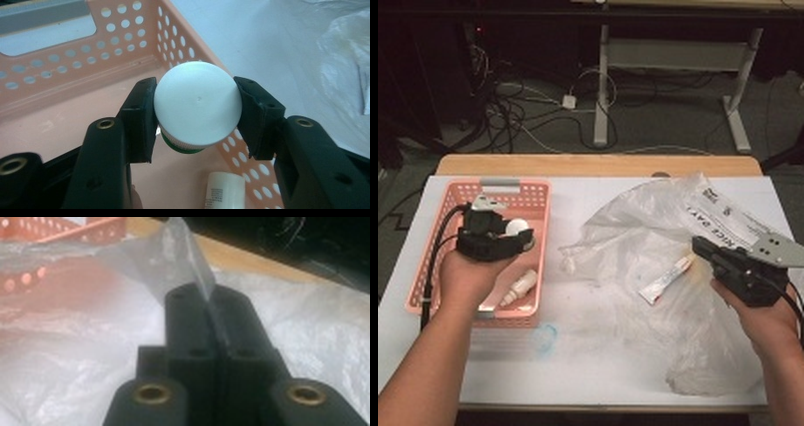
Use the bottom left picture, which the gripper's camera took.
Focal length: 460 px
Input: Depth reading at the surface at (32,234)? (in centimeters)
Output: 52.3 centimetres.
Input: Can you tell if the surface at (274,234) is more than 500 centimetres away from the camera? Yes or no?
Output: No.
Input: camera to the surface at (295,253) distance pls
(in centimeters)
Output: 197.6 centimetres.
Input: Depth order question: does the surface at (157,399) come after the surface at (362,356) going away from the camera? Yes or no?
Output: No.
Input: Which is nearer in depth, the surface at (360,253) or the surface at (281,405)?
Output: The surface at (281,405).
